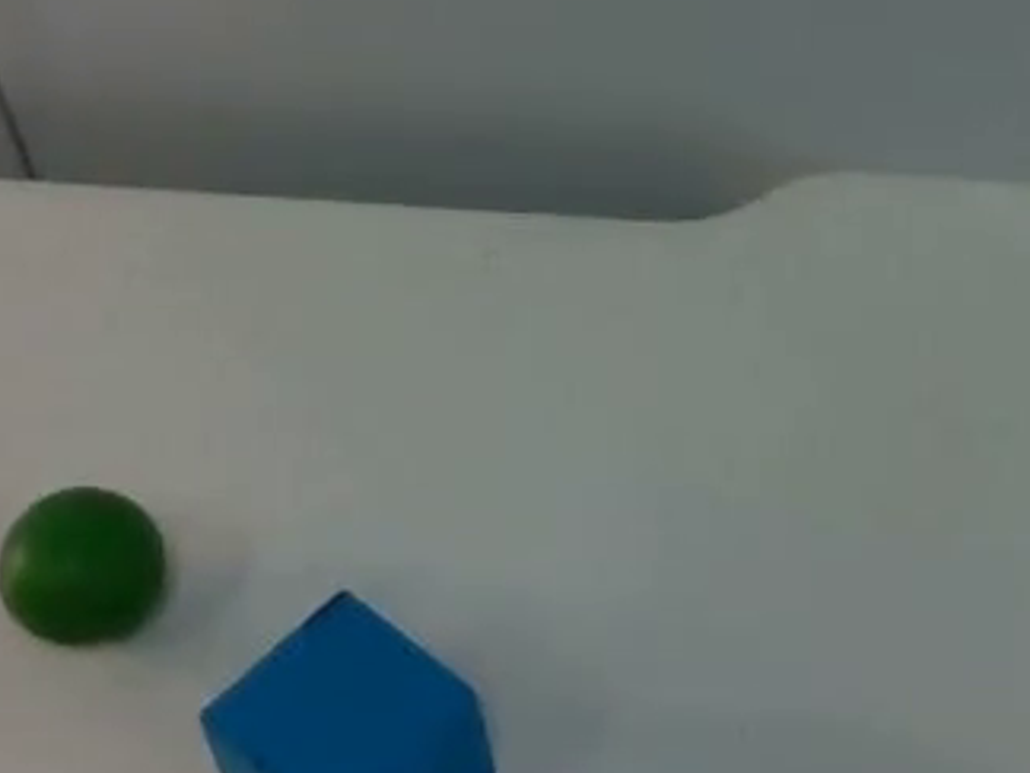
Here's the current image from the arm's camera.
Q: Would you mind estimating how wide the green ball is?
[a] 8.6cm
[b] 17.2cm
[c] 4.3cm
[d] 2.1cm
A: c
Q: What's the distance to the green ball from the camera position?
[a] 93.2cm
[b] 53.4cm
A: b
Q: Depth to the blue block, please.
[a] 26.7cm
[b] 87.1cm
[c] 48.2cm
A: c
